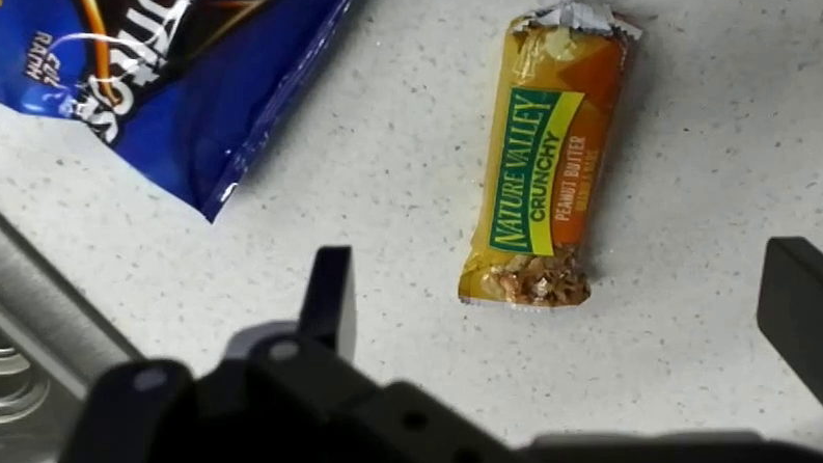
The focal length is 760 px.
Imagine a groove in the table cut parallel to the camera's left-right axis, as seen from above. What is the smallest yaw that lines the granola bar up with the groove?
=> Around 88 deg
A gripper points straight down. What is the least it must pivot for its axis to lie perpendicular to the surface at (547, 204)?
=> Around 4 deg
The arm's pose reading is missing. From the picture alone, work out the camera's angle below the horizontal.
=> Around 56 deg
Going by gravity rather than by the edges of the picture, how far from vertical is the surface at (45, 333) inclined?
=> Around 89 deg
